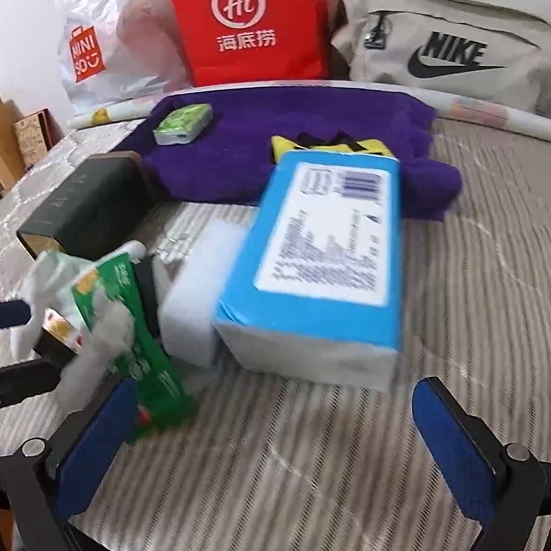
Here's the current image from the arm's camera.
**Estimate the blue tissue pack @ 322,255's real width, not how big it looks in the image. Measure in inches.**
3.4 inches

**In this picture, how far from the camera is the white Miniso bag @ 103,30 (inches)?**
15.1 inches

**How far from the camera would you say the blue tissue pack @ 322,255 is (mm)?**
172 millimetres

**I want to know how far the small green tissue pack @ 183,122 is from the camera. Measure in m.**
0.377 metres

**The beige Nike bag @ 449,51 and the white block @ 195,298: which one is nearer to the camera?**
the white block

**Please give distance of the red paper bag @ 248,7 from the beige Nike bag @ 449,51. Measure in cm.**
29.6 centimetres

